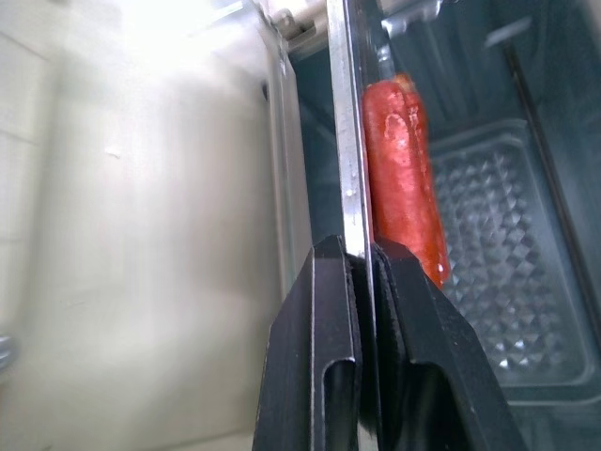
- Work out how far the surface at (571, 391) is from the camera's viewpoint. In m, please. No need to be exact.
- 0.26 m
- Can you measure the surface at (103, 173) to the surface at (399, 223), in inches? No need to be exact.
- 5 in
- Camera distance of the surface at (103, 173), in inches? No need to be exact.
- 6 in
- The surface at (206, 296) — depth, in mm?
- 197 mm
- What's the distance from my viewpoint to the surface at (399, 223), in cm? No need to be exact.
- 10 cm
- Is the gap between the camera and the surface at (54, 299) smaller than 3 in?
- Nope
